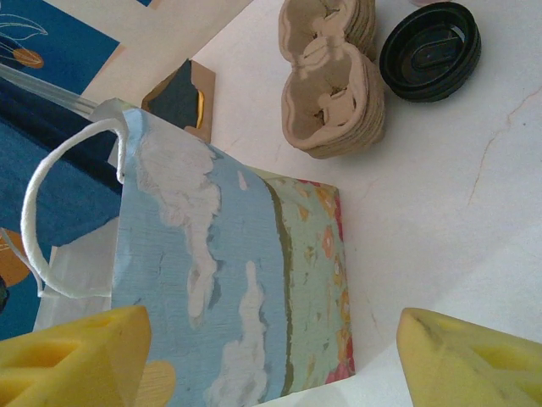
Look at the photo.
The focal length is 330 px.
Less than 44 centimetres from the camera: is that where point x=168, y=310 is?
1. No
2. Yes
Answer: 2
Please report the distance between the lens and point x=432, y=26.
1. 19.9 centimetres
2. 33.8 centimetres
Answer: 2
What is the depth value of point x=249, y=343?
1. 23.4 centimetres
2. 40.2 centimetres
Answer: 1
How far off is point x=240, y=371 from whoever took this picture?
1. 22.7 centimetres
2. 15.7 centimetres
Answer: 1
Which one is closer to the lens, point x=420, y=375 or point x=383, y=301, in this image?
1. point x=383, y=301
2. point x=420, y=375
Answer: 2
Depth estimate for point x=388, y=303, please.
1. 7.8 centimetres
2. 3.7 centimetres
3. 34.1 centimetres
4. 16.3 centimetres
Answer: 3
